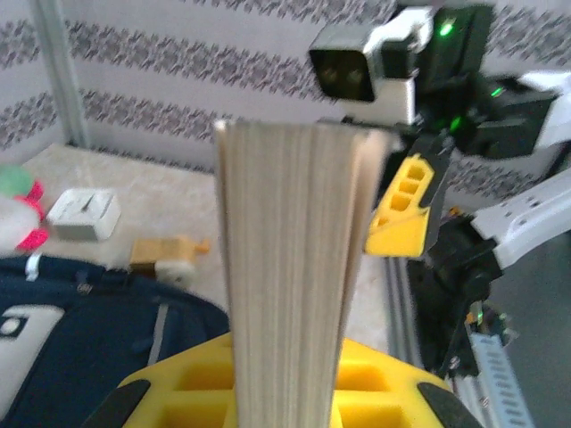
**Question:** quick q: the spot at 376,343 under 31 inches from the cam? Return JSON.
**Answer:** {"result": true}

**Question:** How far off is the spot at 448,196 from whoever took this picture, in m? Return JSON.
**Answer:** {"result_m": 0.749}

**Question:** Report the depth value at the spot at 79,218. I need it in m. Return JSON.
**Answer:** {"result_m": 0.527}

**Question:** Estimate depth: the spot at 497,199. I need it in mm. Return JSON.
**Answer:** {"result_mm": 732}

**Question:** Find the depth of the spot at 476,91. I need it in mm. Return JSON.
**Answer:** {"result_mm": 282}

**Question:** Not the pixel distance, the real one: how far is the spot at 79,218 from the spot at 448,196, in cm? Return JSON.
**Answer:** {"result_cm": 70.2}

